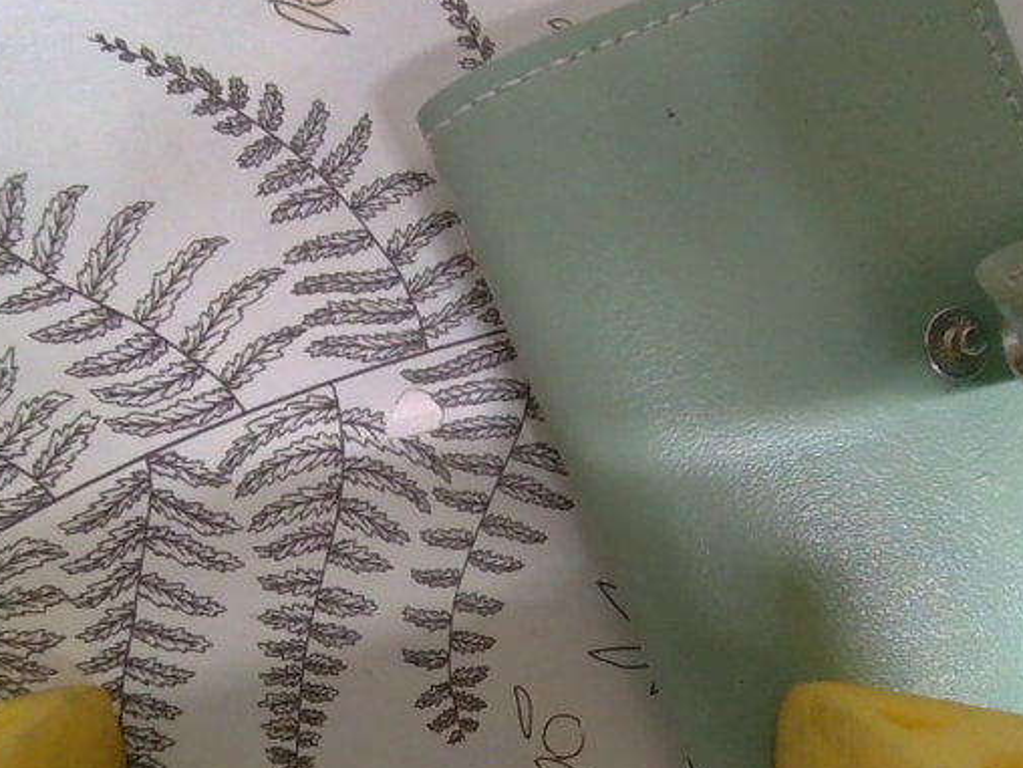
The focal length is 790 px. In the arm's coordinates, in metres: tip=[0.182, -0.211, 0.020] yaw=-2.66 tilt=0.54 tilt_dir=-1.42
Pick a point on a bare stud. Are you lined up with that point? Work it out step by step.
Bare stud: pixel (963, 341)
Where the gripper would land: (461, 694)
Gap right in the picture ≈ 0.059 m
Gap up in the picture ≈ 0.044 m
Picture right, in the arm's axes = (cos(yaw), sin(yaw)) = (cos(-2.66), sin(-2.66)) = (-0.886, -0.463)
Picture up, in the arm's axes = (-sin(yaw), cos(yaw)) = (0.463, -0.886)
Move = gap right × picture right + gap up × picture up = 0.059 × (-0.886, -0.463) + 0.044 × (0.463, -0.886) = (-0.032, -0.066) m
Goal = tip + move = (0.182, -0.211) + (-0.032, -0.066) = (0.150, -0.277) m
Length of the move = √((-0.032)² + (-0.066)²) = 0.073 m
Lined up (within 0.02 m)? 0.073 ≥ 0.02, so no
